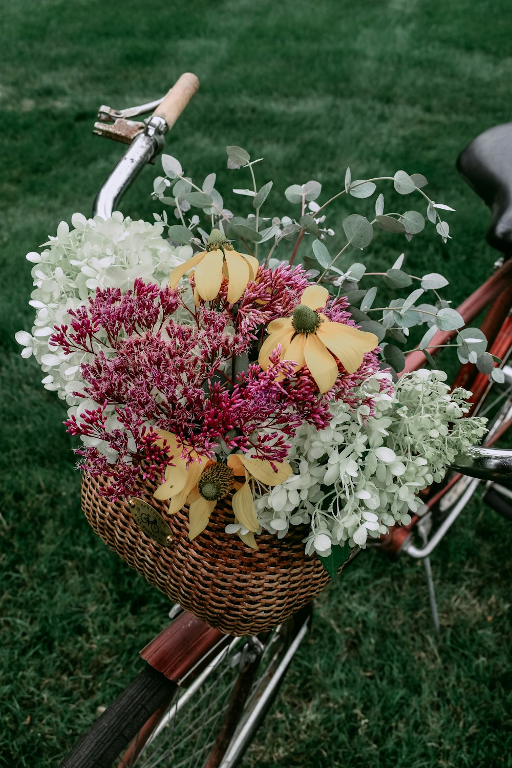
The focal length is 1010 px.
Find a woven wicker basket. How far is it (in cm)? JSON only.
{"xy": [211, 564], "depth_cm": 106.9}
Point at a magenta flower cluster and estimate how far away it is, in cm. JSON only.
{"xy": [191, 376], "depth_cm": 95.5}
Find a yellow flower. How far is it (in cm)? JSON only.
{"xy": [217, 488], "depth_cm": 98.5}
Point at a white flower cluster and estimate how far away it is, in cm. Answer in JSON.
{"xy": [370, 462], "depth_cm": 98.5}
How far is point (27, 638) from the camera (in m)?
1.98
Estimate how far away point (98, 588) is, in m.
2.10
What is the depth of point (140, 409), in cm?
94.0
